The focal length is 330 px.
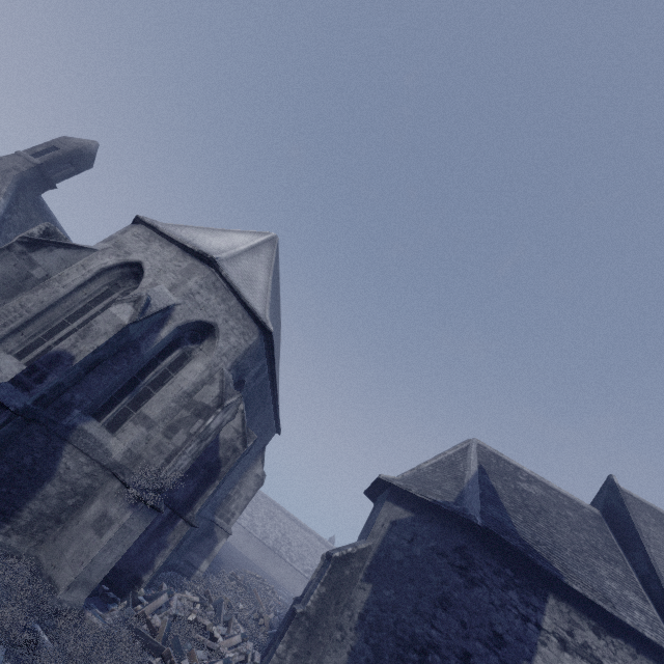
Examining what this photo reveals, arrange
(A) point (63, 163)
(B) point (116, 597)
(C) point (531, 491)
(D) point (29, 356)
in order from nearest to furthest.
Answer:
(D) point (29, 356) → (B) point (116, 597) → (C) point (531, 491) → (A) point (63, 163)

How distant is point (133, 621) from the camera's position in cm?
748

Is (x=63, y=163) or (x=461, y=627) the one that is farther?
(x=63, y=163)

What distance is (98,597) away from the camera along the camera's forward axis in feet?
27.1

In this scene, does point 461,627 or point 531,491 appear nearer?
point 461,627

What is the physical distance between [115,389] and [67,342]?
1.97m

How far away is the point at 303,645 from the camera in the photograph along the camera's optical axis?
10141mm

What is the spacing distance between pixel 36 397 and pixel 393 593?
11.1m

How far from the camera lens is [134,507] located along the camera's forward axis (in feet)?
23.1

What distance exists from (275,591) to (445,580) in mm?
27471

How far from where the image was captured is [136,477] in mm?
7043

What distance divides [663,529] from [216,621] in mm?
17646

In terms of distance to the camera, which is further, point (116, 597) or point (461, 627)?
point (461, 627)

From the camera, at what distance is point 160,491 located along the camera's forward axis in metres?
7.38

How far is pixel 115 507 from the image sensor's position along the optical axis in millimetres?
7117

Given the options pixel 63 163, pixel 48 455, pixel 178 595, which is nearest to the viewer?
pixel 48 455

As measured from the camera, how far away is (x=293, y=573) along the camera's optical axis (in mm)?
51250

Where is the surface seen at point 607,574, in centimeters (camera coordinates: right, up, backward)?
(911, -801, -1098)

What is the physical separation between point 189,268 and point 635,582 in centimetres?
1767

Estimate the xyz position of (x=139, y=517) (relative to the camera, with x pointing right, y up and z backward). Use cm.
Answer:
(-414, -398, -714)

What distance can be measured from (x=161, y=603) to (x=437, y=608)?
25.2ft

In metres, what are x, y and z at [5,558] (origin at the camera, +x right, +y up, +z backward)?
(-5.72, -3.97, -5.82)

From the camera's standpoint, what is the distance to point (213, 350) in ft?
31.3
